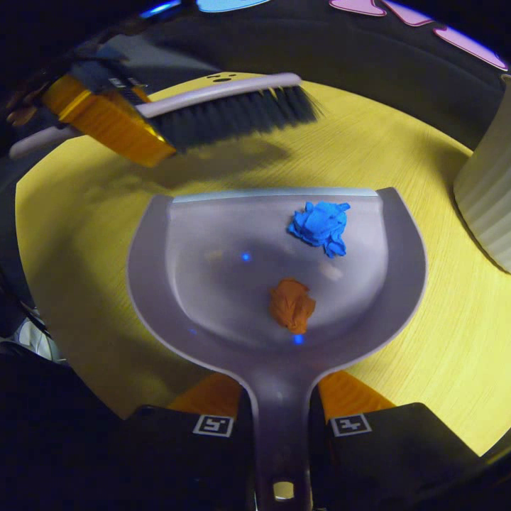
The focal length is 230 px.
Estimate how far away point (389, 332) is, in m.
0.106
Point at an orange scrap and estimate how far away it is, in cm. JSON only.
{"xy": [292, 304], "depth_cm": 14.3}
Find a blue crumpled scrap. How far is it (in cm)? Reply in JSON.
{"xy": [321, 226], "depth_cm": 15.9}
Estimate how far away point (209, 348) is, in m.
0.121
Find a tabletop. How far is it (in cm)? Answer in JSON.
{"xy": [463, 341], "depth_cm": 13.3}
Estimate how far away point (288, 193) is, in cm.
16.7
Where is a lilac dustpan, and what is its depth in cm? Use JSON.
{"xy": [221, 284], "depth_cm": 15.5}
